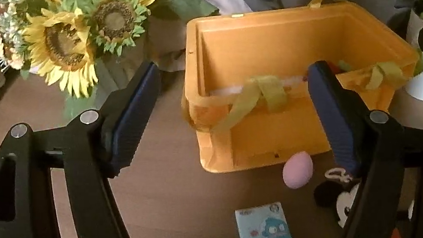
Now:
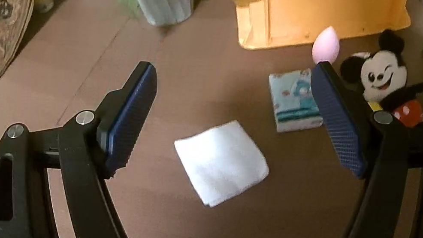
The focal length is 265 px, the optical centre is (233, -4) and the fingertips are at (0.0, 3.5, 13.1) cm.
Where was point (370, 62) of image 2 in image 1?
[347, 196]
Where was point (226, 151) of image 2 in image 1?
out of view
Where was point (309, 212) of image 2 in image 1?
out of view
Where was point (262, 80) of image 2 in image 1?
[228, 211]
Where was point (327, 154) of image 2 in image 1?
out of view
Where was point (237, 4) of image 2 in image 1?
[197, 128]
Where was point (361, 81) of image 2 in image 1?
[337, 212]
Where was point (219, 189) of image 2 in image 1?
out of view
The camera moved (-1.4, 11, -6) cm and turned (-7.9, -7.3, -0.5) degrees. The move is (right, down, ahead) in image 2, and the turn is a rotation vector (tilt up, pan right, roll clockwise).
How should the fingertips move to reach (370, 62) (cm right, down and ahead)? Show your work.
Match in image 1: (347, 196)
Lens distortion: too large to triangulate
Depth ≈ 27.3 cm
Right of the camera ≈ 16.0 cm
Down from the camera ≈ 7.7 cm
Offset = (right, down, depth) − fingertips = (16.0, 7.7, 27.3) − (0.0, 3.5, 13.1) = (16.0, 4.2, 14.2) cm
Between the fingers? no
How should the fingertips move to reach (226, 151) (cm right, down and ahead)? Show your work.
Match in image 1: out of view, so can't triangulate
Depth ≈ 24.0 cm
Right of the camera ≈ -0.7 cm
Down from the camera ≈ 16.0 cm
Offset = (right, down, depth) − fingertips = (-0.7, 16.0, 24.0) − (0.0, 3.5, 13.1) = (-0.7, 12.5, 10.9) cm
Between the fingers? no
